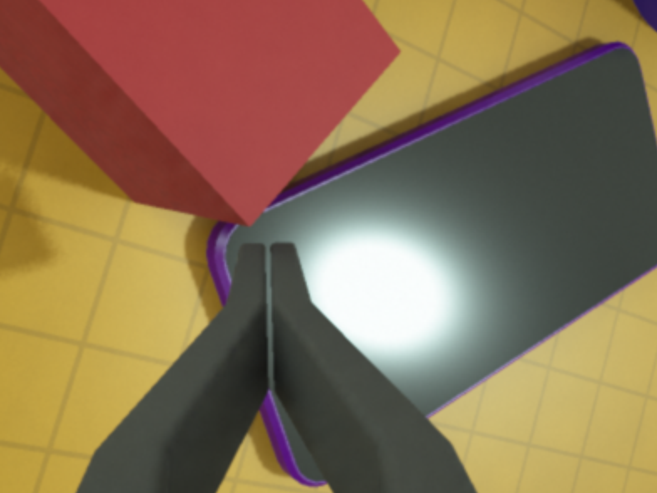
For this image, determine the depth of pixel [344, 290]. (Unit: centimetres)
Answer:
20.6 centimetres
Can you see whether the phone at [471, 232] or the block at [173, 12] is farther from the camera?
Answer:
the phone
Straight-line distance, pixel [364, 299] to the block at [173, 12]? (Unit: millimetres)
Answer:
106 millimetres
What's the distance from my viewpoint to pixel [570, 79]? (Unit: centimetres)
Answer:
24.1 centimetres
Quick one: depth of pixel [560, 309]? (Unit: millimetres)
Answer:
248 millimetres
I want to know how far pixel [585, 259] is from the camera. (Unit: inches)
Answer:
9.9 inches
